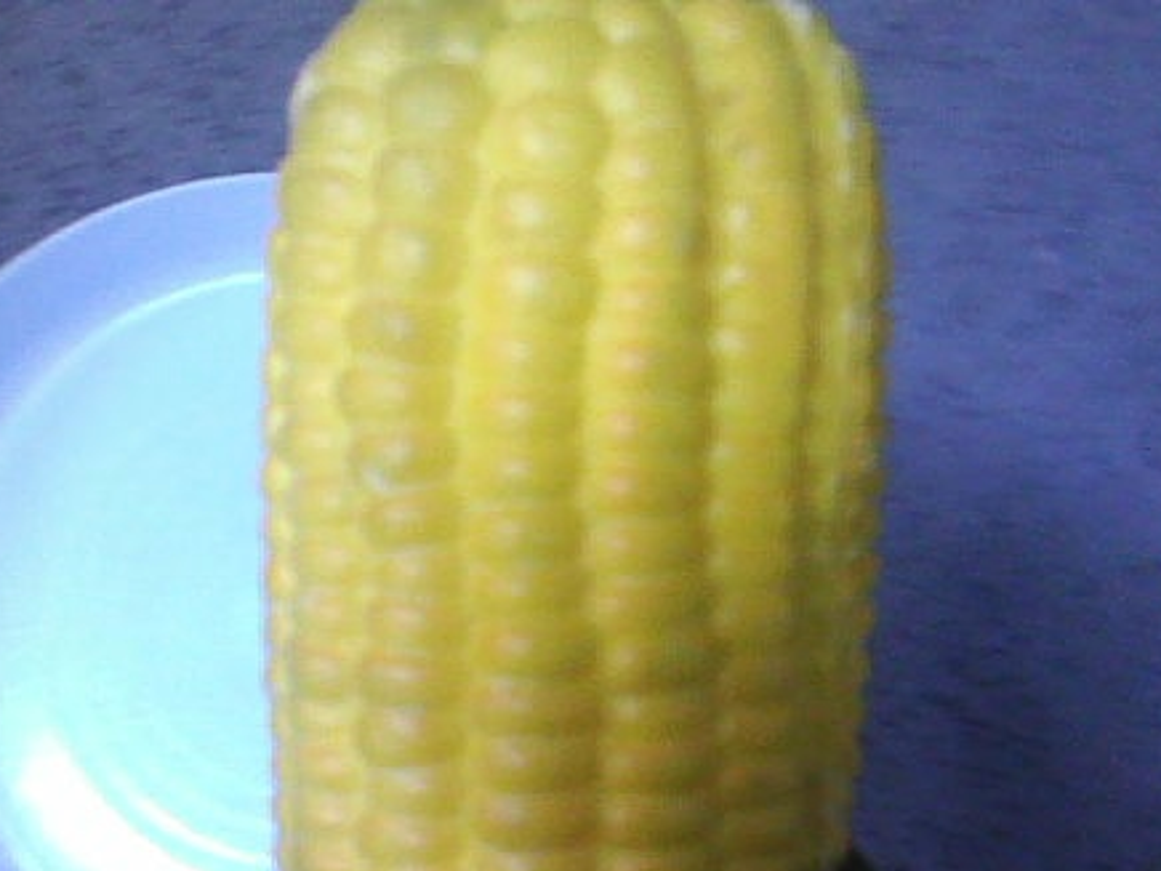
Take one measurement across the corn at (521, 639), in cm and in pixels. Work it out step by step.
Physical span ≈ 4.1 cm
Endpoints: (272, 639), (864, 639)
Span in pixels = 864 - 272 = 592 px
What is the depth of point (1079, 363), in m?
0.28
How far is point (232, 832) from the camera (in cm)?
26.6
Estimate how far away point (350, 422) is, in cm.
8.3
